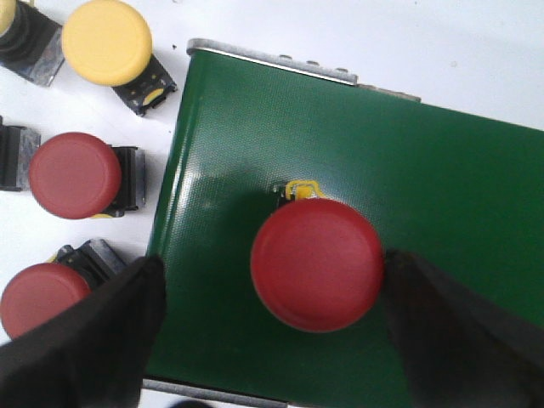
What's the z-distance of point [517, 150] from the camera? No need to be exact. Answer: 0.20 m
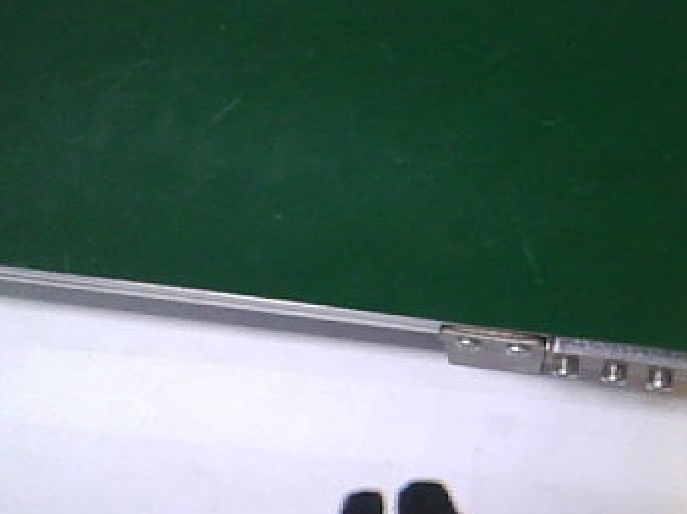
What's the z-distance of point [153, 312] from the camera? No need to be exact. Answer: 0.39 m
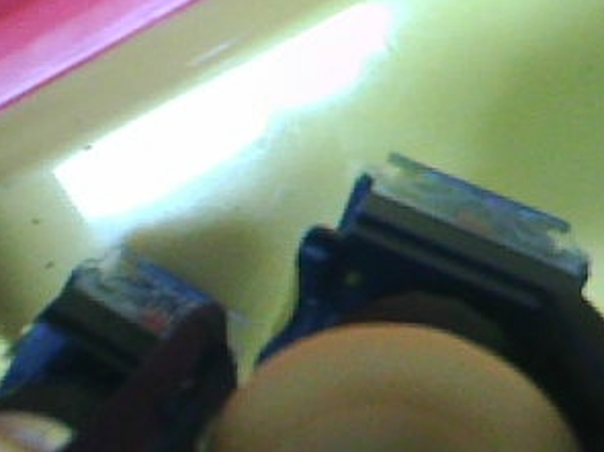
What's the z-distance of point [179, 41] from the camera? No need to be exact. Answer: 0.19 m
